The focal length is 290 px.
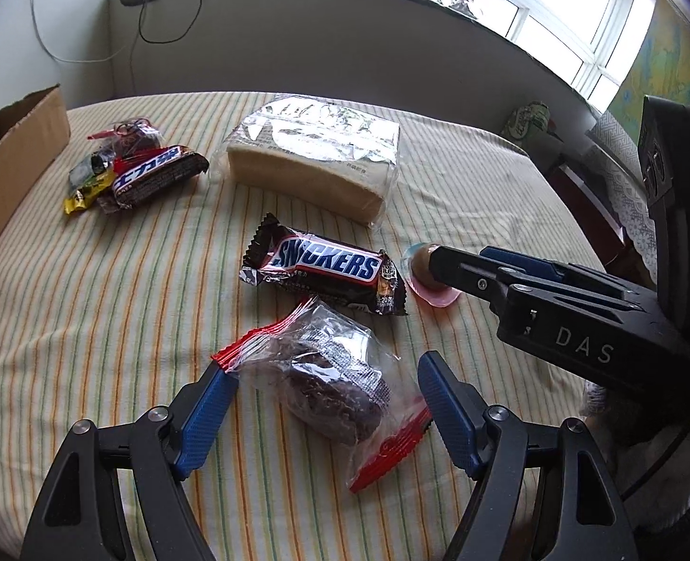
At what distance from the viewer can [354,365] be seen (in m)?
0.100

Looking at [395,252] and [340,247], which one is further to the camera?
[395,252]

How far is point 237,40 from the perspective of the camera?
0.446 meters

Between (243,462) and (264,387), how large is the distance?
3.4 cm

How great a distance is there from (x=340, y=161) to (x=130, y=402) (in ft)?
0.549

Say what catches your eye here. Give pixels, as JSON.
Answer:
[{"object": "clear cake packet", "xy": [329, 389]}]

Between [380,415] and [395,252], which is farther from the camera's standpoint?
[395,252]

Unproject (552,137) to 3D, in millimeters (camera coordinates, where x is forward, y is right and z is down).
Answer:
(647, 646, -432)

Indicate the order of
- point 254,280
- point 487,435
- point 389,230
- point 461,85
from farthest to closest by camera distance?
point 461,85 > point 389,230 > point 254,280 > point 487,435

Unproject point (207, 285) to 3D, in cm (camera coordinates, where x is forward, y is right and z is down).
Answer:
(13.2, -6.7, 0.2)

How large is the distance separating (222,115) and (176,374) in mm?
232

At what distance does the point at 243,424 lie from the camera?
103 mm

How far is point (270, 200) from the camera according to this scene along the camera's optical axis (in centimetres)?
17.7

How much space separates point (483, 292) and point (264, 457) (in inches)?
4.50

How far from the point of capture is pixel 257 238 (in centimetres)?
13.8

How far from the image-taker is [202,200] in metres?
0.163

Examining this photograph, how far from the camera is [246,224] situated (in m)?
0.161

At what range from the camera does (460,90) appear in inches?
24.31
